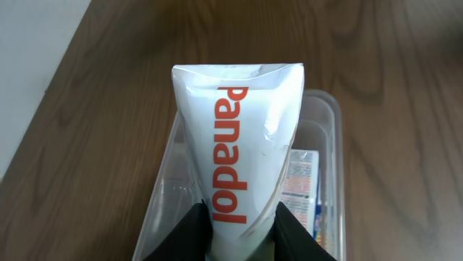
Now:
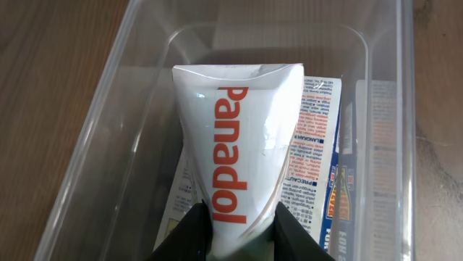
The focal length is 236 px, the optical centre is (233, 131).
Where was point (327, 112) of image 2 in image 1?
[310, 175]
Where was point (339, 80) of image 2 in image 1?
[317, 151]
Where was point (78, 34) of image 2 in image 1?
[121, 113]
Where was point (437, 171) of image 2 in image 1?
[399, 215]
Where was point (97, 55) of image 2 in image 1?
[136, 129]
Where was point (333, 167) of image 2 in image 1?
[317, 215]
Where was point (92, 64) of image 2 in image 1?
[133, 137]
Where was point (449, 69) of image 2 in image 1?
[401, 136]
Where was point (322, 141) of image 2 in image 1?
[307, 197]
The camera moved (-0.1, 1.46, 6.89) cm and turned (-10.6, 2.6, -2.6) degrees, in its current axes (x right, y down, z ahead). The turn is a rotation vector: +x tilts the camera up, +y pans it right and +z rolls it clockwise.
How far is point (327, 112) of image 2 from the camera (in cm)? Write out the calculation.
Same point in image 1: (310, 175)
Lens distortion: small
With the camera's turn undone = (310, 175) rotated by (10.6, -2.6, 2.6) degrees = (296, 134)
Disparity in x = 296 - 327 = -31 px
Pixels from centre = 296 - 233 = 63 px
Depth = (focal length * move right - pixels from centre * move ahead) / disparity = (236 * (-0.1) - 63 * 6.89) / (-31) = (-23.6 - 434.07) / (-31) = -457.67 / (-31) = 14.8 cm
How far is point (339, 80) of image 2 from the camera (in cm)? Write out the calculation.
Same point in image 1: (317, 151)
Lens distortion: small
With the camera's turn undone = (317, 151) rotated by (10.6, -2.6, 2.6) degrees = (305, 111)
Disparity in x = 305 - 339 = -34 px
Pixels from centre = 305 - 233 = 72 px
Depth = (focal length * move right - pixels from centre * move ahead) / disparity = (236 * (-0.1) - 72 * 6.89) / (-34) = (-23.6 - 496.08) / (-34) = -519.68 / (-34) = 15.3 cm
